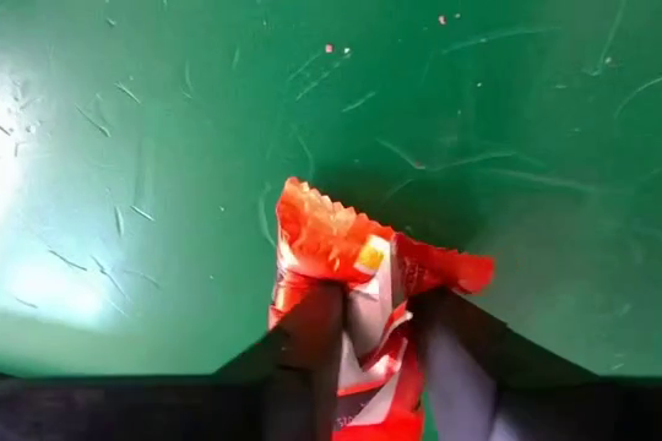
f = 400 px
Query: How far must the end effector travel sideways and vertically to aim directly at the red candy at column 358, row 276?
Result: Left by 0.7 centimetres, up by 1.4 centimetres
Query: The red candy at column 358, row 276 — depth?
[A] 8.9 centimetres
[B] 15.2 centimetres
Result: [A]
